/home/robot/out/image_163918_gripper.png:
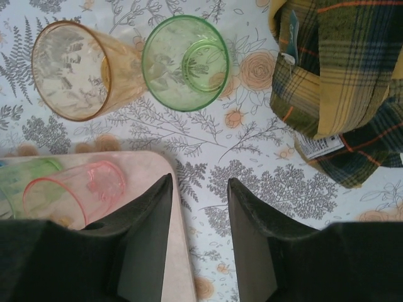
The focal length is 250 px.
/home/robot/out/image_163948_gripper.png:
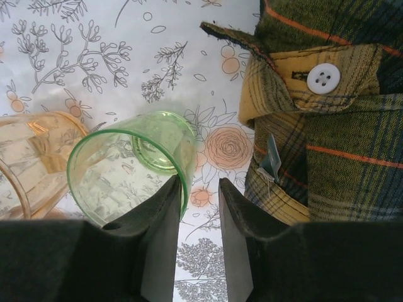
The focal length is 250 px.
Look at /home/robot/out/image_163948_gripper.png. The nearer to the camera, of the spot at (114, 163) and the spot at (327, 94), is the spot at (327, 94).
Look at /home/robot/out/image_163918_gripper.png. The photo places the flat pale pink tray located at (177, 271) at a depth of 355 millimetres.
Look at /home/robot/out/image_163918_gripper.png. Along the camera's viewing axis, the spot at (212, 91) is 270 millimetres out.
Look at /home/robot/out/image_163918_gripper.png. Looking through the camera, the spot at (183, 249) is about 339 millimetres away.
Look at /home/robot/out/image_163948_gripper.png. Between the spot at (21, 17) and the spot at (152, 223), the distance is 211 millimetres.
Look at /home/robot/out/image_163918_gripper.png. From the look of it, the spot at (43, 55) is 222 millimetres from the camera.
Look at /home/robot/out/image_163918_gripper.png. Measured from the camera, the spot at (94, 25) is 289 millimetres away.
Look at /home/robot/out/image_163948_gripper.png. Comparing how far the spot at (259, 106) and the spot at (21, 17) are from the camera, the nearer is the spot at (259, 106).
